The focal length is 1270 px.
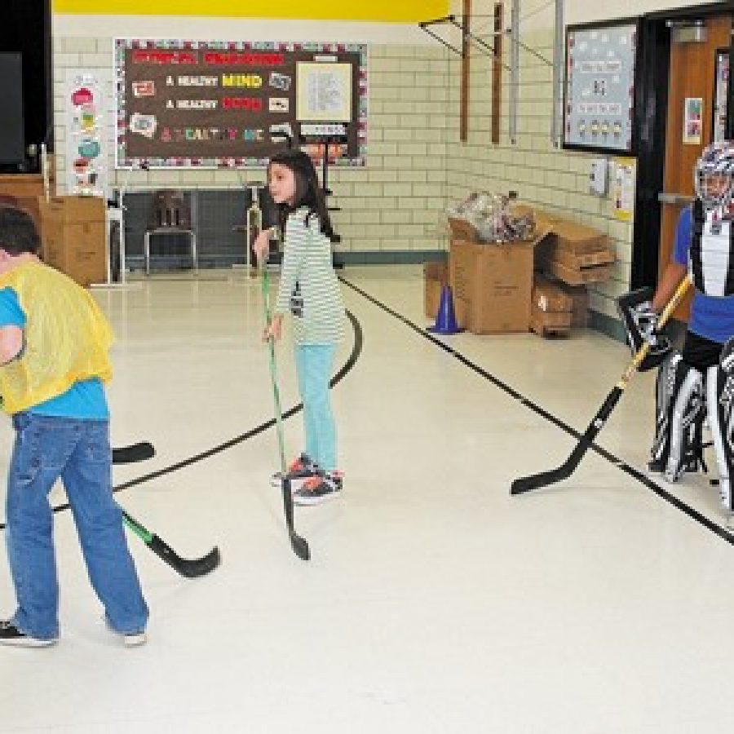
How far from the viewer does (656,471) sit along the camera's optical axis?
5.88 metres

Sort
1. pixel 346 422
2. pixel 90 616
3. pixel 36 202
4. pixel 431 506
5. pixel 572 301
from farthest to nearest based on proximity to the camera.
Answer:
pixel 36 202 → pixel 572 301 → pixel 346 422 → pixel 431 506 → pixel 90 616

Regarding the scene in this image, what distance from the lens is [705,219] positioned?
5344 millimetres

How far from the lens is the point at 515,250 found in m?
9.23

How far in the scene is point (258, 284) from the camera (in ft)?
39.0

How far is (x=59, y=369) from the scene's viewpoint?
3578 millimetres

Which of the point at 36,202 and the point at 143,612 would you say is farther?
the point at 36,202

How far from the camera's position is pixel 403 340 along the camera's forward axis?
9141 millimetres

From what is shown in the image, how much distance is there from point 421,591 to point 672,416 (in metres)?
1.88

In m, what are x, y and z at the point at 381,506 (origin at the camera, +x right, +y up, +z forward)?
(0.06, -0.59, 5.36)

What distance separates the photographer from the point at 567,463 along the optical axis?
5707 millimetres

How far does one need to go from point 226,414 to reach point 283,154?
2186mm

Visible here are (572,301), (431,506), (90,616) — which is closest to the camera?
(90,616)

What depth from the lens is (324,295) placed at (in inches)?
203

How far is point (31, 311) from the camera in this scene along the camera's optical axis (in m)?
3.54

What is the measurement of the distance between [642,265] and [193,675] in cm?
599

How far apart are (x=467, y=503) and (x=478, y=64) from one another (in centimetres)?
766

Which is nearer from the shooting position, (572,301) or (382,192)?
(572,301)

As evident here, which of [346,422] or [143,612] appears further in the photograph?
[346,422]

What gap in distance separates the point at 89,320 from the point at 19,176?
9.31 metres

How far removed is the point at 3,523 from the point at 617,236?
5538mm

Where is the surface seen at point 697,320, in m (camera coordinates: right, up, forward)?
(1.43, 0.20, 5.48)

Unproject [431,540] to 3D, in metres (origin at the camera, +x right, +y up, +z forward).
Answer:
(0.25, -0.67, 4.94)
